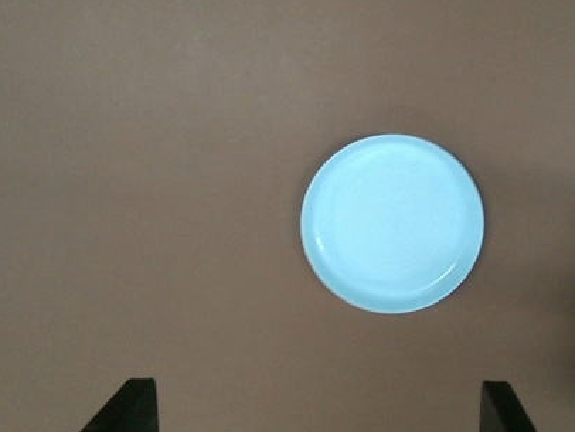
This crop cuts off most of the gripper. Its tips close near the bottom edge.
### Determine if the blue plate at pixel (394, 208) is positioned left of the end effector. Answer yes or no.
no

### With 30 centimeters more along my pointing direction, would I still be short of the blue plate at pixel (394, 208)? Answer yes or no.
yes

